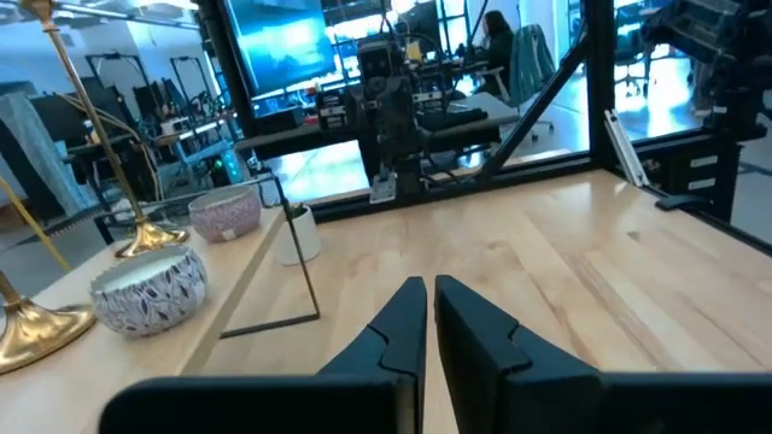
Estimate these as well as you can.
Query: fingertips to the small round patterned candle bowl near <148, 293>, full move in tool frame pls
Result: 144 mm to the left, then 56 mm down, then 92 mm forward
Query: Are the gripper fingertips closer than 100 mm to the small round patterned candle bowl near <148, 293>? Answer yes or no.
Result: no
